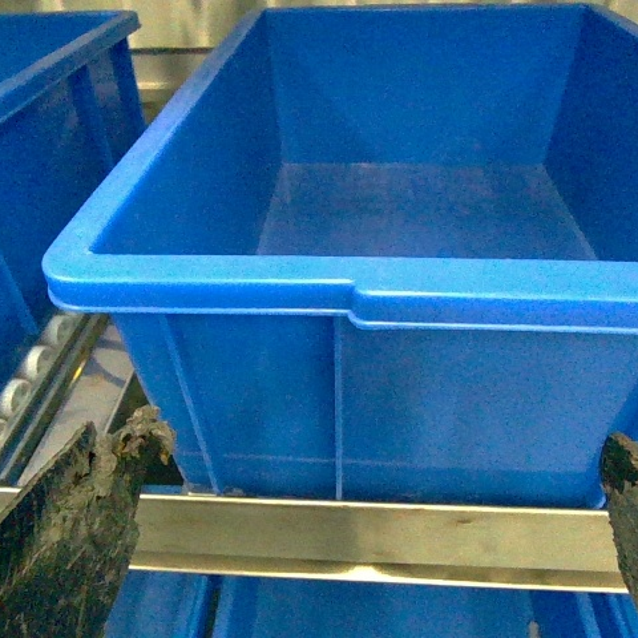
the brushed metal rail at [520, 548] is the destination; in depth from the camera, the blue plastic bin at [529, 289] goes farther
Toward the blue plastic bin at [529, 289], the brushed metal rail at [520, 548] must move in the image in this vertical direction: up.
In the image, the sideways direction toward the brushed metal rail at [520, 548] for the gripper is right.
